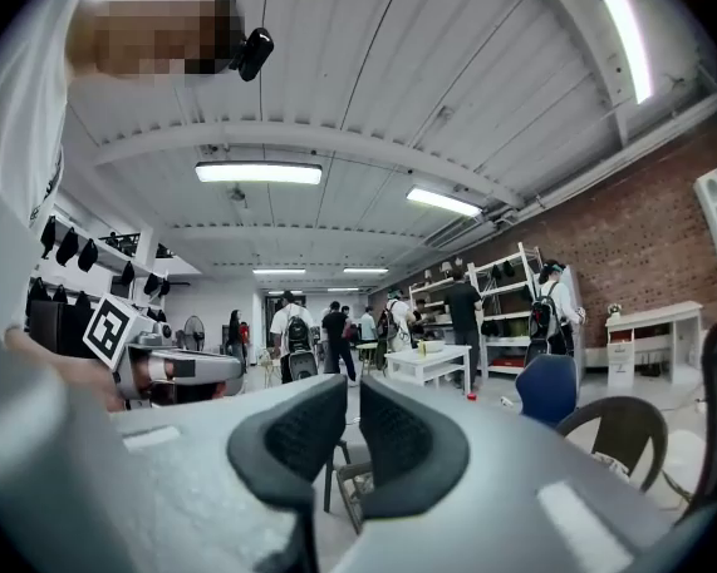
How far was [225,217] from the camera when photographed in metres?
2.49

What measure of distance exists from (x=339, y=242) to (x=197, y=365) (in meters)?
3.83

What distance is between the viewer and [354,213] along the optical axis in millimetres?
2935

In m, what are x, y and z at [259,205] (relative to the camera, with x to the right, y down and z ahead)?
(-1.424, -1.169, 2.390)

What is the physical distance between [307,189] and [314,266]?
289.6 centimetres

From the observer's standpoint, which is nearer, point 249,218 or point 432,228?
point 249,218

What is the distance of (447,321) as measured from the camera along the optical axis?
3.74 m

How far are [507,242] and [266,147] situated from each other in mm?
3981

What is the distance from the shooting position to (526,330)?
88.23 inches

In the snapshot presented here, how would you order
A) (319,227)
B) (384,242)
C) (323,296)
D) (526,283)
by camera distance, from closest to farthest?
1. (526,283)
2. (319,227)
3. (384,242)
4. (323,296)

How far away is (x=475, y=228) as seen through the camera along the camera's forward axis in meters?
3.02

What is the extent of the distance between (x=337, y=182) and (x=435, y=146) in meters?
1.23

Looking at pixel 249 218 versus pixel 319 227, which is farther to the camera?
pixel 319 227

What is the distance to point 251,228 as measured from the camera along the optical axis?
287.7cm

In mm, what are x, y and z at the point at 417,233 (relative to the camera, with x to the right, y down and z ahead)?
(1252, -1112, 3818)

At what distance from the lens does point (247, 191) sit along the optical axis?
2.07 m

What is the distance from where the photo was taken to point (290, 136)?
4.261 ft

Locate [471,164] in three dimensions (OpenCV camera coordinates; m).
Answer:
(1.425, -1.519, 1.913)

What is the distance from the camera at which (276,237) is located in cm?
313.4

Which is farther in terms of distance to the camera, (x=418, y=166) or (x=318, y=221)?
(x=318, y=221)

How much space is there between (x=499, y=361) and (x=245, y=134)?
4.43 meters

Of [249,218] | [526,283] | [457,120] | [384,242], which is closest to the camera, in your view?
[457,120]

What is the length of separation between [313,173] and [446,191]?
1.96m
